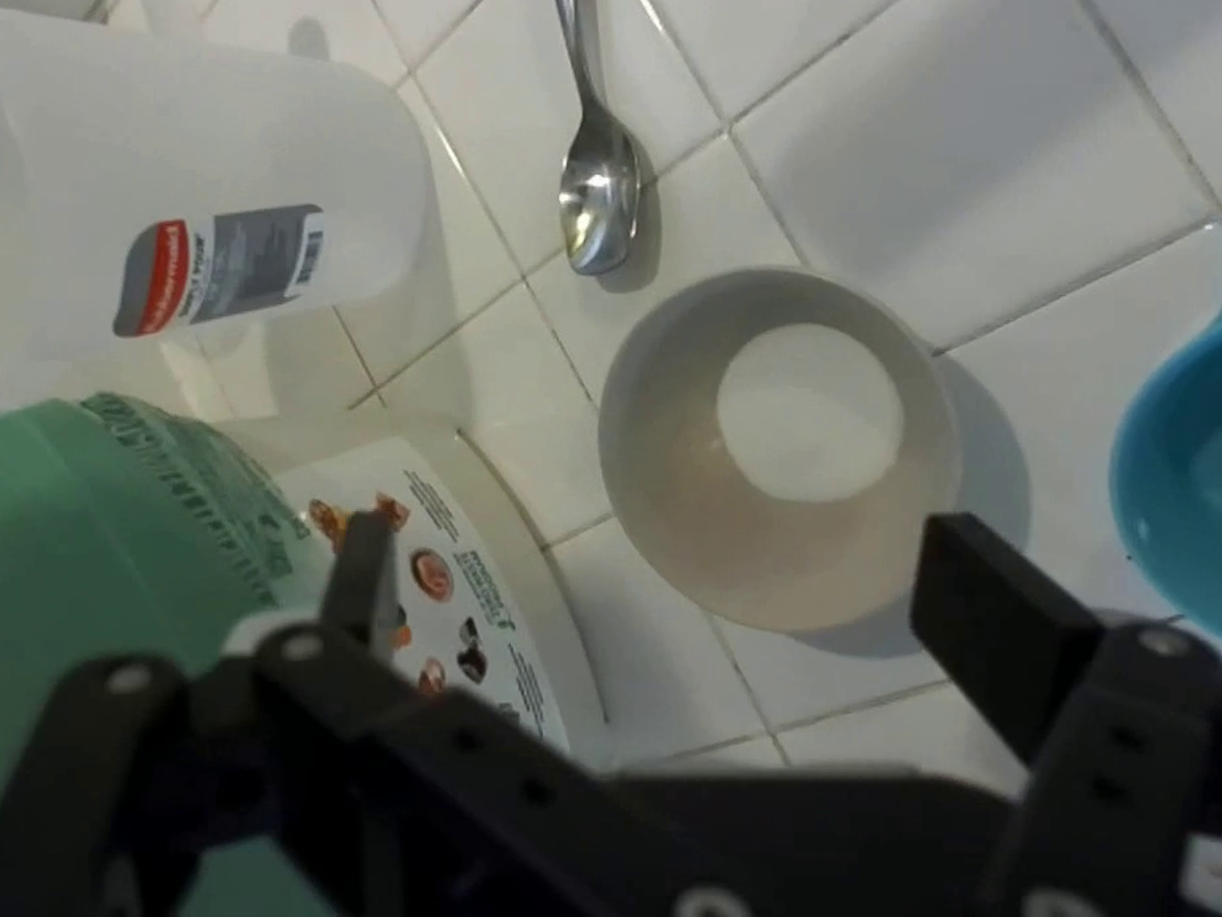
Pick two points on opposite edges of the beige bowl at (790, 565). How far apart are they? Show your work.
True span ≈ 12.8 cm
Opposite edges: (696, 601), (855, 292)
Span in the image = √((855 - 696)² + (601 - 292)²) = 348 px
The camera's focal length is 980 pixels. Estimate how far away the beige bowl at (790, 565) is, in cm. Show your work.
Depth = focal length · true span / span in the image = 980 · 12.8 / 348 = 36.0 cm
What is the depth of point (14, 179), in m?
0.308
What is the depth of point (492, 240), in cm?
44.7
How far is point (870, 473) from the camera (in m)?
0.366
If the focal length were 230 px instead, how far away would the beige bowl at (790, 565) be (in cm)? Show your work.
Depth = focal length · true span / span in the image = 230 · 12.8 / 348 = 8.5 cm
